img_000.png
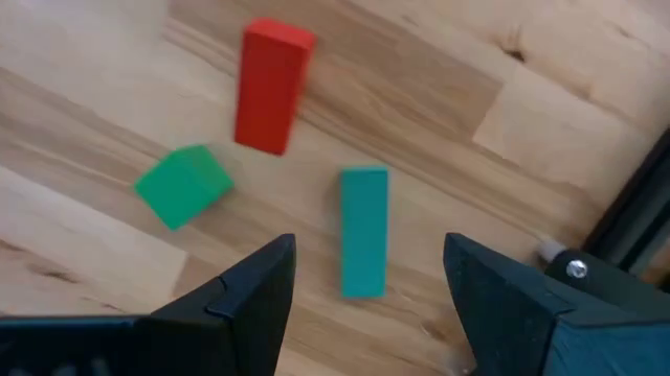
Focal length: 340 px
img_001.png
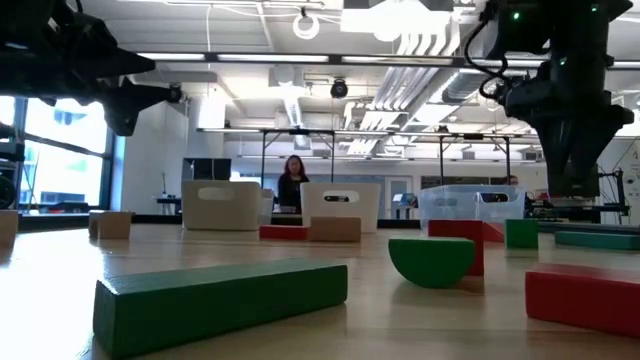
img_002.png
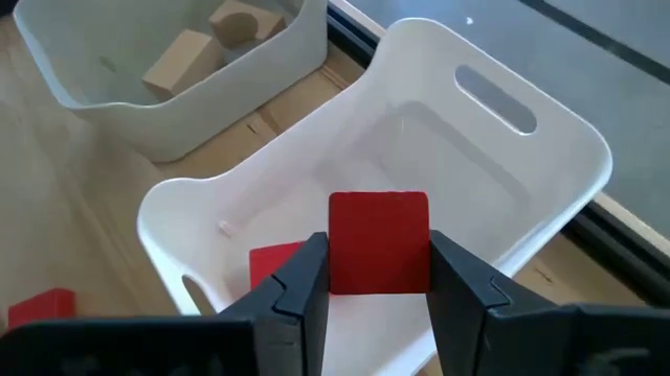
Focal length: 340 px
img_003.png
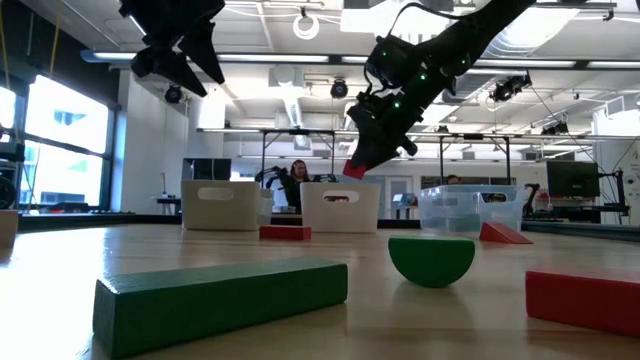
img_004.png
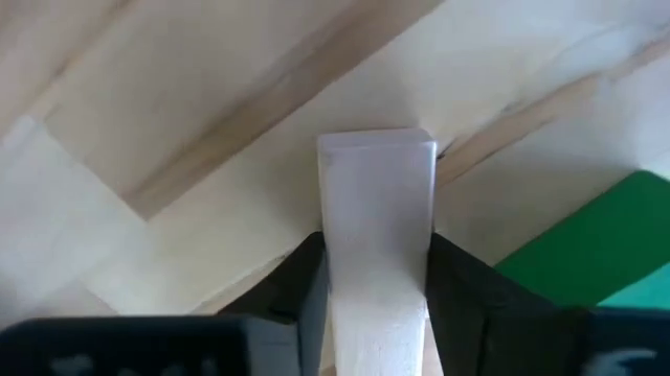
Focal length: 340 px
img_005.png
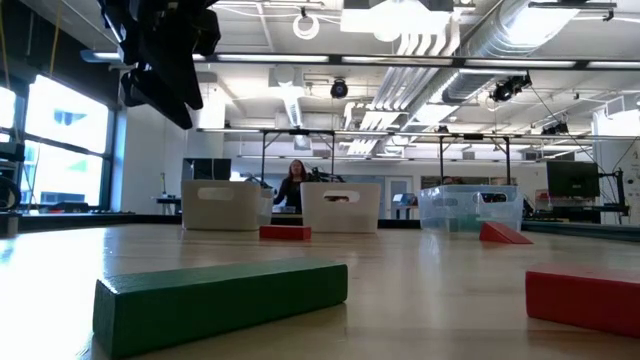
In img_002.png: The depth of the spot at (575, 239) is 0.22 metres.
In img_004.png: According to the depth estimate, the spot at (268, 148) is 0.10 metres from the camera.
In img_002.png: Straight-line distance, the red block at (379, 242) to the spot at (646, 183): 1.41 metres.
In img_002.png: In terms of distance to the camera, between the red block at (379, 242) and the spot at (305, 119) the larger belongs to the spot at (305, 119).
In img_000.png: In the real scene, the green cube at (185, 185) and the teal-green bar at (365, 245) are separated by 0.10 metres, point to point.
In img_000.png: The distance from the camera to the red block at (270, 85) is 0.16 metres.
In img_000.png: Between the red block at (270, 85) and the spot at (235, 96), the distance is 0.03 metres.
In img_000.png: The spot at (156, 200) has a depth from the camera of 0.17 metres.
